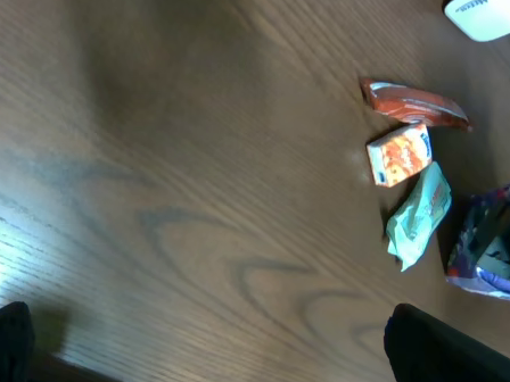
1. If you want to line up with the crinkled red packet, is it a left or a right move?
right
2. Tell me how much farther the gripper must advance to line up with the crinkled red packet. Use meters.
0.348
